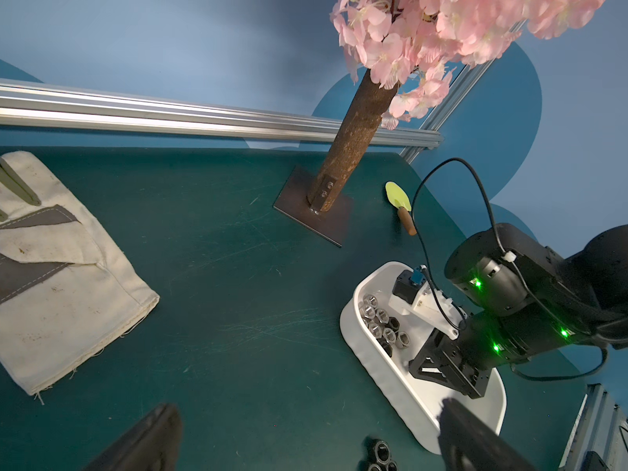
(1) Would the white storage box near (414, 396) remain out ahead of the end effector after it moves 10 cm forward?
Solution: Yes.
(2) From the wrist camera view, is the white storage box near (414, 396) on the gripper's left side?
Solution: No.
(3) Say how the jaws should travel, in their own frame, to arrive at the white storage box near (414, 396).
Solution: 12.4 cm right, 19.5 cm down, 14.3 cm forward.
